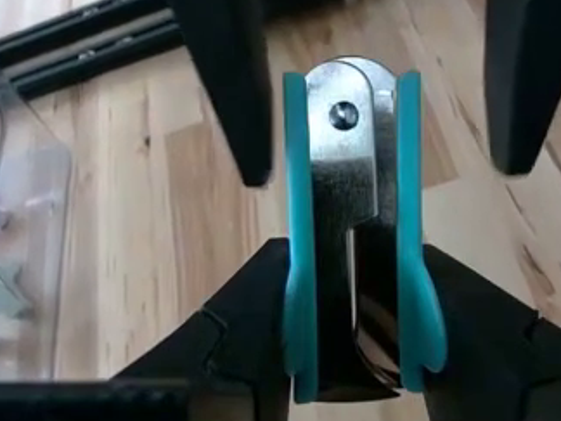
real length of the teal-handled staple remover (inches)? 2.2
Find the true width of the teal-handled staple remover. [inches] 0.9
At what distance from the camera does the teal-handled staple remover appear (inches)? 3.6
